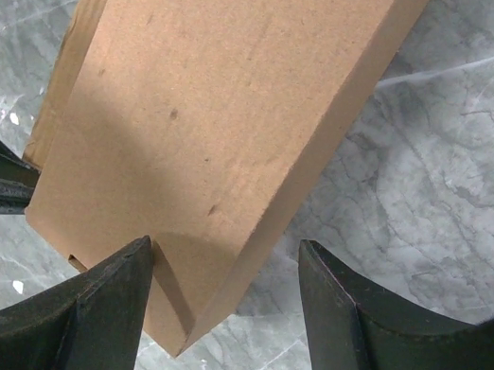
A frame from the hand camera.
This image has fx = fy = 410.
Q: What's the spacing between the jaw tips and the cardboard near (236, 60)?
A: I'd put it at 6.5 centimeters.
